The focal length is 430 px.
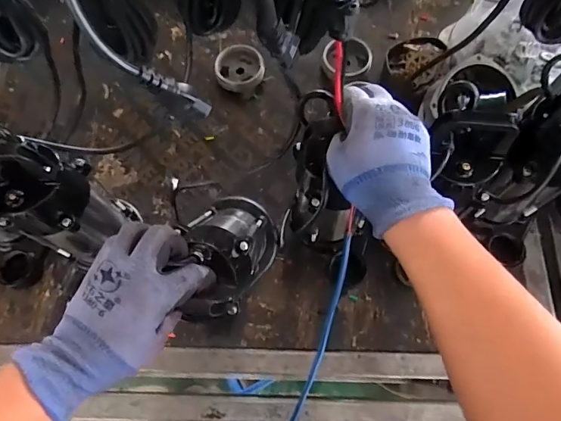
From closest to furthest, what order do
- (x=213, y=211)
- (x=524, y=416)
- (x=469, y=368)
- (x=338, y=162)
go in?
1. (x=524, y=416)
2. (x=469, y=368)
3. (x=338, y=162)
4. (x=213, y=211)

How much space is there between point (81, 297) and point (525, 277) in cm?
63.2

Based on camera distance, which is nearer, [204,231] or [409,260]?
[409,260]

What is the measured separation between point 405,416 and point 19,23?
658mm

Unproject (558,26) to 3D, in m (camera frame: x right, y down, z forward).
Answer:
(0.243, -0.161, 0.373)

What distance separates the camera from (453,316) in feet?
1.065

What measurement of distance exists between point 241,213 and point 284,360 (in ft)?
0.743

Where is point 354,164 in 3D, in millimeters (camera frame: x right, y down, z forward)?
(65, -40, 373)

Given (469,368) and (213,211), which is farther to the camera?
(213,211)

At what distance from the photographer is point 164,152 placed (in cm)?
75.7

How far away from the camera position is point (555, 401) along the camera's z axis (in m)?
0.267

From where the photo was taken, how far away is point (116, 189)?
0.746 m

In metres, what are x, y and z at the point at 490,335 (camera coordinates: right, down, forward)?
(0.149, 0.089, 0.303)

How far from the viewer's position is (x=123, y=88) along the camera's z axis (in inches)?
31.47

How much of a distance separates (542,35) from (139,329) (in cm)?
43.7

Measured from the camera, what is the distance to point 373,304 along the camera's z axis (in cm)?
65.3

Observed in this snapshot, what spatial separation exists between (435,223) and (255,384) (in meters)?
1.083

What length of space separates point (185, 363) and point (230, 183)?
297 millimetres

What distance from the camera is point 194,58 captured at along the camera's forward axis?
2.764 ft

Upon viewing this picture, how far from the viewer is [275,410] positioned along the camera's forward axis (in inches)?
23.54

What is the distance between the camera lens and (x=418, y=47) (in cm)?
74.6

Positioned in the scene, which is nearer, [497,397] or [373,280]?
[497,397]

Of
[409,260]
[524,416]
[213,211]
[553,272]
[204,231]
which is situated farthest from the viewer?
[553,272]
